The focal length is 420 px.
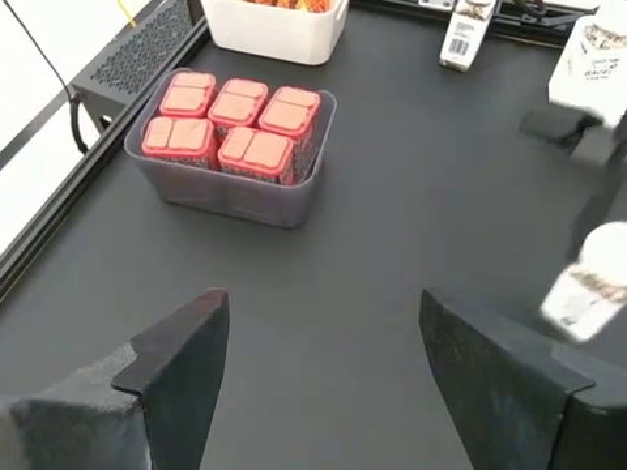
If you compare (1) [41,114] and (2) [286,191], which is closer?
(2) [286,191]

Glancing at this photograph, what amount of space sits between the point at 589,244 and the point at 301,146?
258mm

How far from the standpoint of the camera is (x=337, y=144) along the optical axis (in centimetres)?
52.7

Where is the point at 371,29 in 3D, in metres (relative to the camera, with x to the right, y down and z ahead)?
(0.087, -0.314, 0.655)

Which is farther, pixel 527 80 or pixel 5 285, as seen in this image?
pixel 527 80

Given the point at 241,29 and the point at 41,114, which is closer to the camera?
the point at 241,29

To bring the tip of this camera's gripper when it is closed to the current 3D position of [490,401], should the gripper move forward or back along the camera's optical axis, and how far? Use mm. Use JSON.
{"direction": "back", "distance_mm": 33}

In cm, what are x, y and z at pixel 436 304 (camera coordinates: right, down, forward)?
(2.7, 1.5, 9.5)

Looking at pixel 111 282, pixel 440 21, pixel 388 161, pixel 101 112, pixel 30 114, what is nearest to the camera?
pixel 111 282

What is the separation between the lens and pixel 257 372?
0.376 metres

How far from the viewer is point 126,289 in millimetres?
414

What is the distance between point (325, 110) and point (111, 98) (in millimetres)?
743

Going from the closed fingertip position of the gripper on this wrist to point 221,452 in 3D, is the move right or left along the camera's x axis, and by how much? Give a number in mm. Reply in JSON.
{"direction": "left", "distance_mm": 78}

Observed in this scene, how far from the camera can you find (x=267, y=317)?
1.325 ft

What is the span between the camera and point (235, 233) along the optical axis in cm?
45.4

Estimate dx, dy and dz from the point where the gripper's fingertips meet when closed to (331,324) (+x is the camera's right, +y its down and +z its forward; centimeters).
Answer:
(1.4, 6.4, 29.3)

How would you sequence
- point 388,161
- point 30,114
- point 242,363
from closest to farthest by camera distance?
1. point 242,363
2. point 388,161
3. point 30,114

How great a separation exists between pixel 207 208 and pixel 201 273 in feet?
0.252

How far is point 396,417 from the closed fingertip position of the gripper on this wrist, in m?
0.292

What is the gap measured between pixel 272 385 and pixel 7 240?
1481mm

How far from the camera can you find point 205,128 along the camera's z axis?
414 mm

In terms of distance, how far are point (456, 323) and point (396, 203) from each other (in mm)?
403

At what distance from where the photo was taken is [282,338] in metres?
0.393

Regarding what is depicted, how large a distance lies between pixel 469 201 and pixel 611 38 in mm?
227

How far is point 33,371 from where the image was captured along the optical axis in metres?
0.367

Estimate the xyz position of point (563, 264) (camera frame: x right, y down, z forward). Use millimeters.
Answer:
(252, 30, 446)

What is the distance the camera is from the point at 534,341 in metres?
0.077
